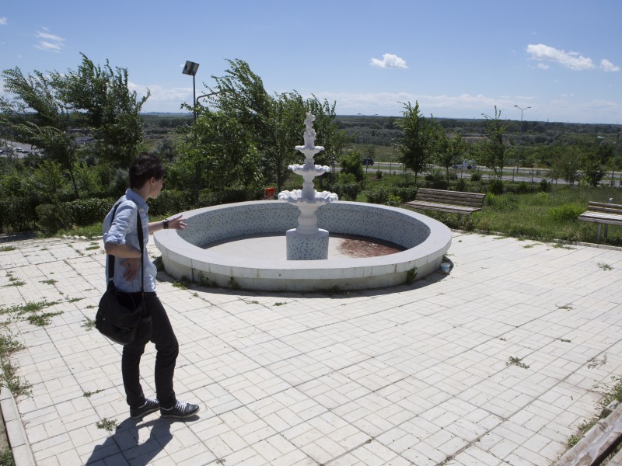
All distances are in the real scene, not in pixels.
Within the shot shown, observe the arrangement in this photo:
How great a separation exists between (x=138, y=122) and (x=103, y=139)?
4.23 ft

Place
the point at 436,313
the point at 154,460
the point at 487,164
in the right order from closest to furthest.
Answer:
the point at 154,460
the point at 436,313
the point at 487,164

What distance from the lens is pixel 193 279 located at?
24.8 ft

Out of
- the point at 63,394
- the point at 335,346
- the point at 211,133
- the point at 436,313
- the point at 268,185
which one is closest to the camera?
the point at 63,394

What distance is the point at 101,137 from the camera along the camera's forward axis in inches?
633

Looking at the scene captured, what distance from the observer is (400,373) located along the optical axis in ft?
15.3

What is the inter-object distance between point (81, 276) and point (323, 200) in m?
4.48

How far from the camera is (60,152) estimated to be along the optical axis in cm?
1515

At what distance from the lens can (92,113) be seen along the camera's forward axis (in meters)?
15.8

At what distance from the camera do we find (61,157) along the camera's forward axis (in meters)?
15.3

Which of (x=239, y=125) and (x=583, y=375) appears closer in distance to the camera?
(x=583, y=375)

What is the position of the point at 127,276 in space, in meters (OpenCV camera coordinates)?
(-1.30, 0.30, 3.32)

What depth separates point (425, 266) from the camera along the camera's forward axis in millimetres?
7949

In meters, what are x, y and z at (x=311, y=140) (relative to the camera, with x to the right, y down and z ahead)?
(0.01, -1.84, 9.23)

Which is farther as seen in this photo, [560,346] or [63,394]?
[560,346]

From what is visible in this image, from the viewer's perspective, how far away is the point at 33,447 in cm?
357

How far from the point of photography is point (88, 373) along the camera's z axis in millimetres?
4698

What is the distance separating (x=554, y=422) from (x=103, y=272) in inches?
288

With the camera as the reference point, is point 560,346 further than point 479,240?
No

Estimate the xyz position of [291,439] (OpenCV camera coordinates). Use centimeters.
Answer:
(-15, 161, 362)

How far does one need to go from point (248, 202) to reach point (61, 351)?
7.37m

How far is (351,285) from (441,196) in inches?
272

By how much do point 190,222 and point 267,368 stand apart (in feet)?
20.4
